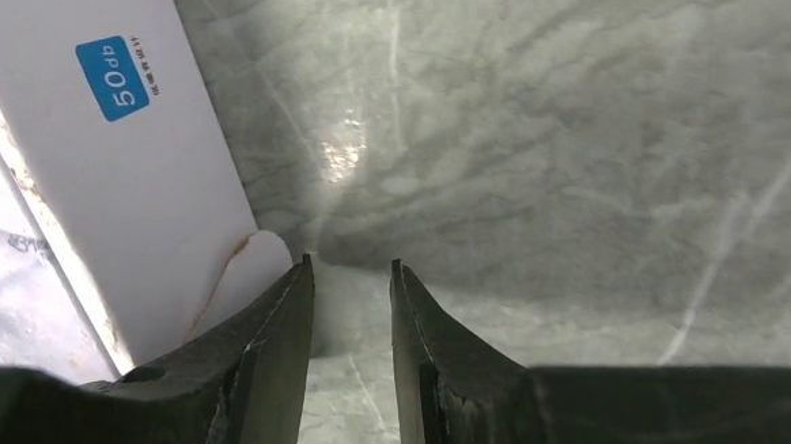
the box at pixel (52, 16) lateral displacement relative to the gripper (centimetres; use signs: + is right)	-5.4
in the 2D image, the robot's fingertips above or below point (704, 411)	above
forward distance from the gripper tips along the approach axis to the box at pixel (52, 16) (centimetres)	0.8
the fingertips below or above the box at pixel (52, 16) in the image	below
